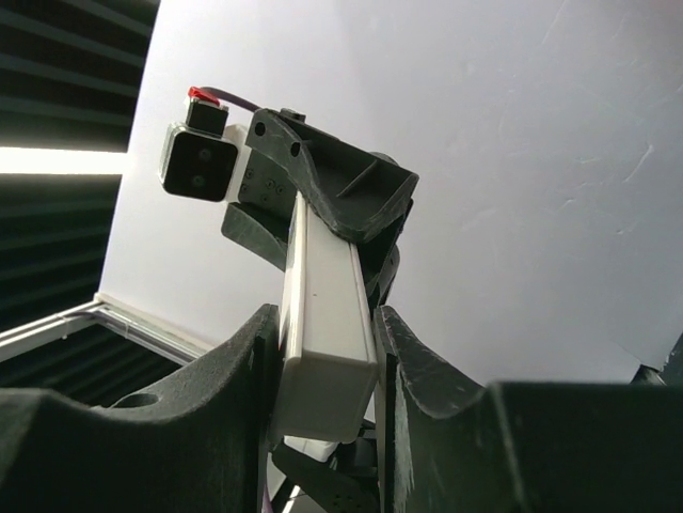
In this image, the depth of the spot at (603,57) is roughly 61 cm.
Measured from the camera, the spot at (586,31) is 61 cm away.
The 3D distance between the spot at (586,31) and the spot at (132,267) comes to 85 cm.
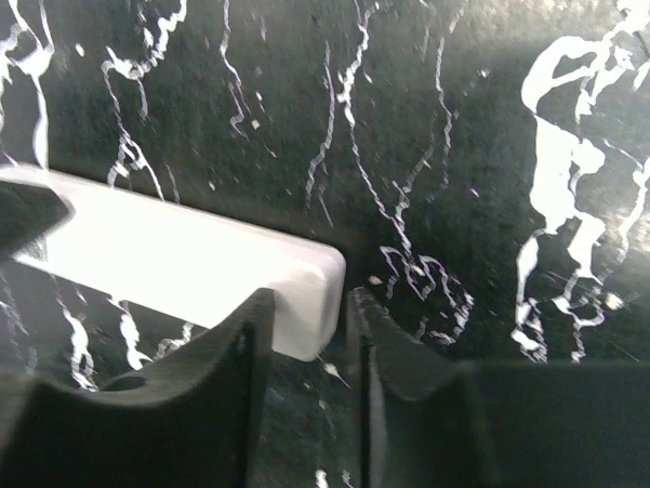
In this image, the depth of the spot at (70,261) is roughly 18 cm.
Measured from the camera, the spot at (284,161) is 16 cm away.
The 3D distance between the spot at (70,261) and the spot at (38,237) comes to 3 cm.
